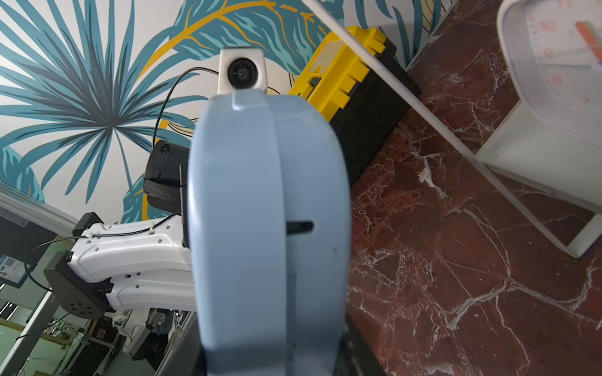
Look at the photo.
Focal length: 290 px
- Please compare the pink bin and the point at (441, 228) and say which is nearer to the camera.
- not visible
